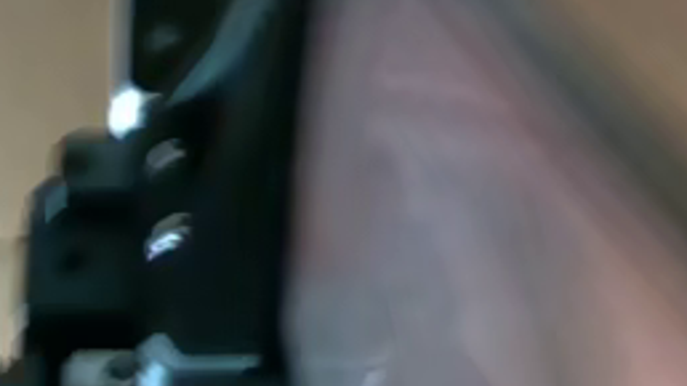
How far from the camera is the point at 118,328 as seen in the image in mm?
175

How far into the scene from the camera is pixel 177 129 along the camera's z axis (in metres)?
0.170

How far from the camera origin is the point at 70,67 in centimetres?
72.6

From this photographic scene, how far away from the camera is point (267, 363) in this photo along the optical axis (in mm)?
168

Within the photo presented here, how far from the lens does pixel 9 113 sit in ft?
2.399

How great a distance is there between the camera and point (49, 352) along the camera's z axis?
17.5 cm
